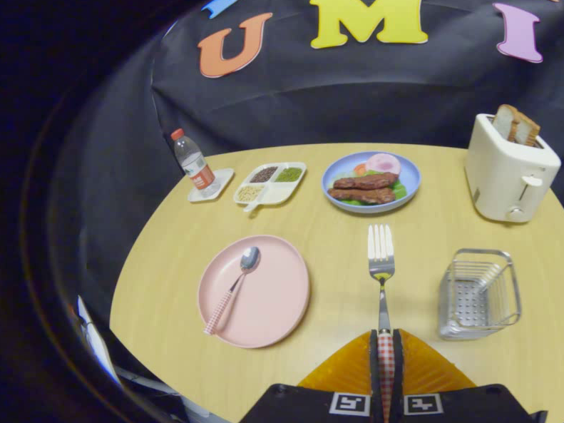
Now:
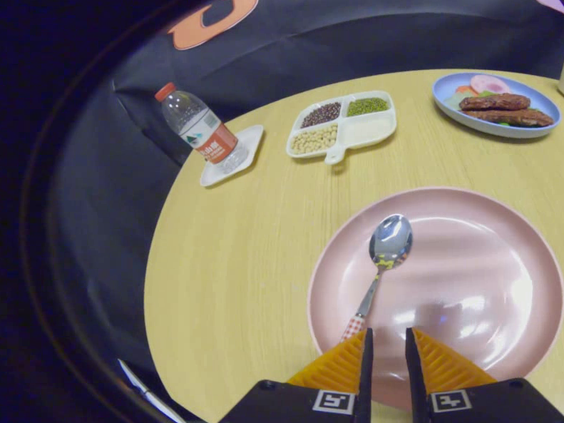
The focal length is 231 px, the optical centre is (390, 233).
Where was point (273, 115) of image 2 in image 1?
[244, 162]
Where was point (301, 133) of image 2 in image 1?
[246, 186]
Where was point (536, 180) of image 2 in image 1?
[350, 243]
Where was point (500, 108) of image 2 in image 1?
[358, 188]
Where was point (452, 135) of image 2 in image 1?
[321, 205]
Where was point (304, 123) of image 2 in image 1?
[252, 179]
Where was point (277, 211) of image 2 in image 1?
[216, 231]
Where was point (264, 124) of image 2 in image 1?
[235, 168]
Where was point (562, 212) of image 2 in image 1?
[354, 268]
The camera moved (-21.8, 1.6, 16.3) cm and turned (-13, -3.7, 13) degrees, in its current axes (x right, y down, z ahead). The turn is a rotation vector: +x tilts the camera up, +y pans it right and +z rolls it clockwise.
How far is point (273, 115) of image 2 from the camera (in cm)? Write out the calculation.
In image 1: (244, 162)
Lens distortion: too large to triangulate
Estimated depth: about 38.2 cm
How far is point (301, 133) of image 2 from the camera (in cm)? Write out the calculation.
In image 1: (246, 186)
Lens distortion: too large to triangulate
Estimated depth: about 29.6 cm
